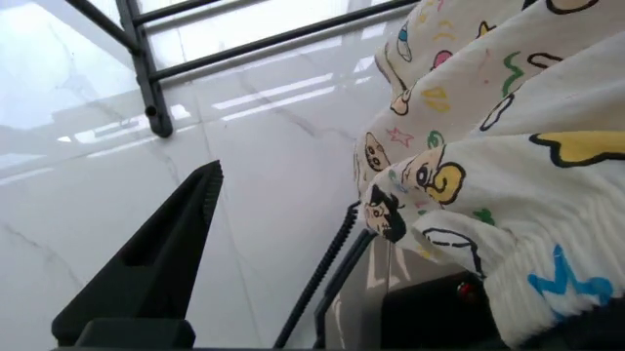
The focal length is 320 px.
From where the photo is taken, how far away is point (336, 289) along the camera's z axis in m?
0.482

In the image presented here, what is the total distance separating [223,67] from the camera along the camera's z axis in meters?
0.758

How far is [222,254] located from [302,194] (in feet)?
0.749

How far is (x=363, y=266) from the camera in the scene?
480 mm

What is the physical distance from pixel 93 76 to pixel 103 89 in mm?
41

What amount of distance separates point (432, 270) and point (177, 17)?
2.590ft

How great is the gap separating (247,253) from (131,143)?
37.9 centimetres

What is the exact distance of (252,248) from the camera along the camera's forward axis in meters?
0.722

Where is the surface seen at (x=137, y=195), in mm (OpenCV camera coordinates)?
(-401, 45, 740)

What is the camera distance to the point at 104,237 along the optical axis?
2.405 ft

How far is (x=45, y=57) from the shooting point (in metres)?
0.768

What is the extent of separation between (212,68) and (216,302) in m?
0.545

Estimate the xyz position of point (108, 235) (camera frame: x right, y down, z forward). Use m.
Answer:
(-0.464, 0.138, 0.733)

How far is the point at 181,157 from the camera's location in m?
0.745

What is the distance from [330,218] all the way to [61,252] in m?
0.630

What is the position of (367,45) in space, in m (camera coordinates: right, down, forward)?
(0.140, -0.313, 0.756)

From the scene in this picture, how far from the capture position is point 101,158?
0.749 meters

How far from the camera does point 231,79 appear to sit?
29.77 inches
